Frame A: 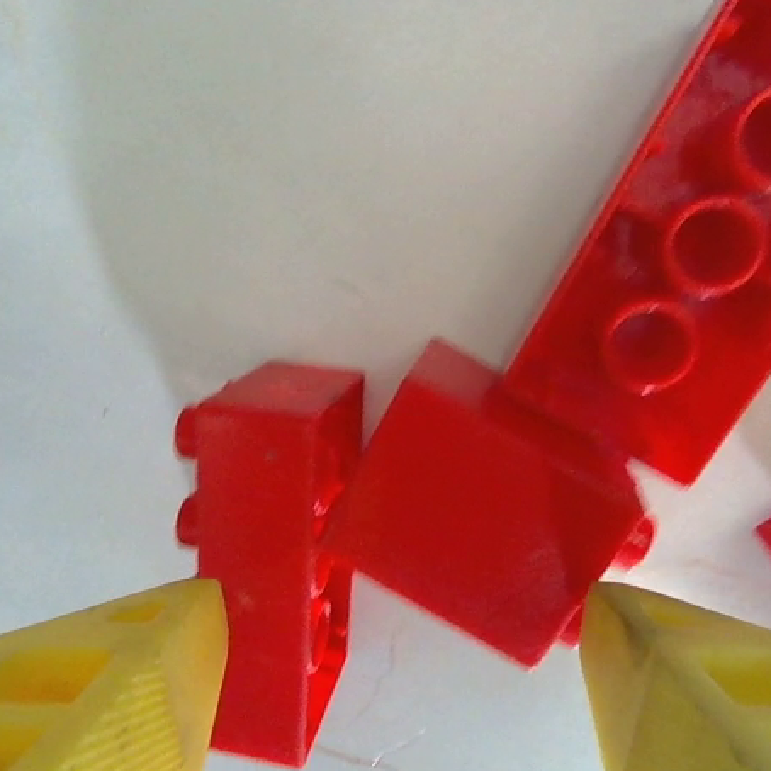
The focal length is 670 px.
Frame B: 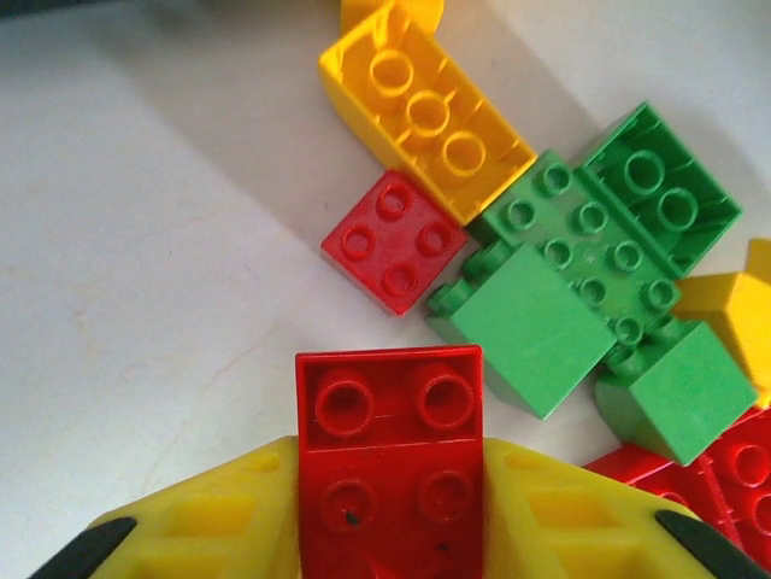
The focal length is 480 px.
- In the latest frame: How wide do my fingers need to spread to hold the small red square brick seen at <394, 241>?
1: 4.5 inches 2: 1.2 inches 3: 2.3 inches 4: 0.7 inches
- 2
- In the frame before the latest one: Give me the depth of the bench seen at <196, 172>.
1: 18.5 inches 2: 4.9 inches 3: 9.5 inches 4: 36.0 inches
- 2
